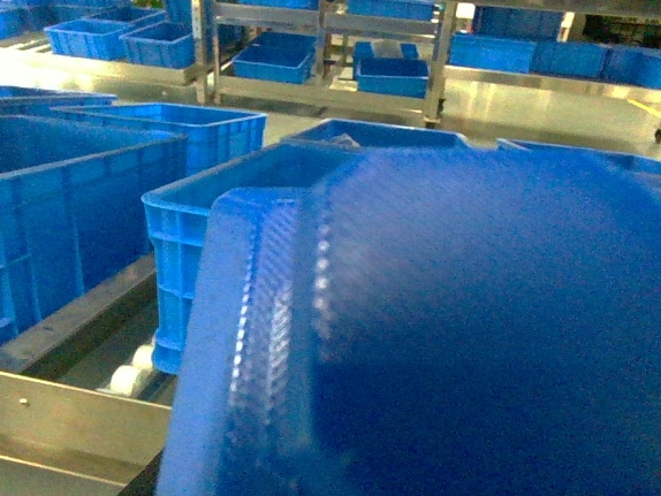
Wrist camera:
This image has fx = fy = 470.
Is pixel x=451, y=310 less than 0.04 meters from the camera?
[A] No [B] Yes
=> A
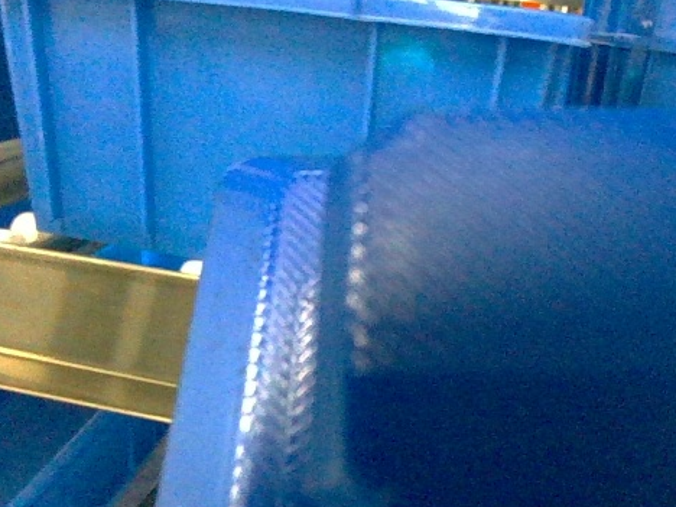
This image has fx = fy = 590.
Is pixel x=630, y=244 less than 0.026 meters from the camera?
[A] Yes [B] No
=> B
